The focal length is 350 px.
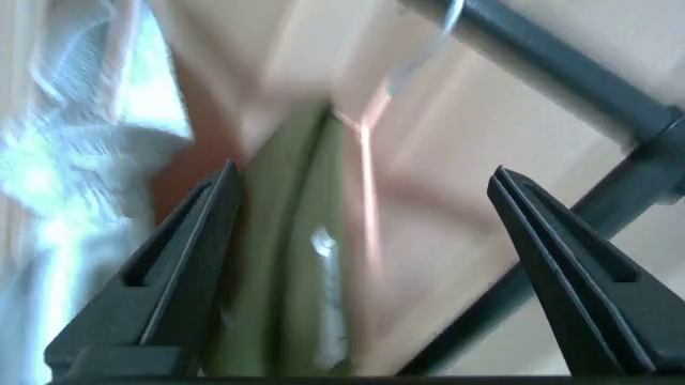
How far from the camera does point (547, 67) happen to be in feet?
1.014

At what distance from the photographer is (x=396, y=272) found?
1.505 ft

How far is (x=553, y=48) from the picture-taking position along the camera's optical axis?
301 mm

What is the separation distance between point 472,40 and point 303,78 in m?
0.175

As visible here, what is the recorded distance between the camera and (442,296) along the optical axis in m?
0.455

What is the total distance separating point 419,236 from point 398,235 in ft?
0.082

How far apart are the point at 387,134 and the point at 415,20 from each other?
0.383ft

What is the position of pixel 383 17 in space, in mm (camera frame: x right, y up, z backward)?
(44, 175, -346)

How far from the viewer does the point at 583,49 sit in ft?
0.976

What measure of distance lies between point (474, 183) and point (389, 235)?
0.402ft

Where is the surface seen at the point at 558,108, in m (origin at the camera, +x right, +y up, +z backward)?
(0.205, 0.079, -0.325)

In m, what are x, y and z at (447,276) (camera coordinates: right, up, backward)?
(0.136, -0.105, -0.439)

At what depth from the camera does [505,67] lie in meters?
0.326

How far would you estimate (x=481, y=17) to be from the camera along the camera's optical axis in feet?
1.005

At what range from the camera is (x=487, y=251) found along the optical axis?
0.413 meters

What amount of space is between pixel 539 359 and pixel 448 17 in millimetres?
456

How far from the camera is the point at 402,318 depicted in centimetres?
49.0

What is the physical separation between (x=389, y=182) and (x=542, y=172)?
0.159 m
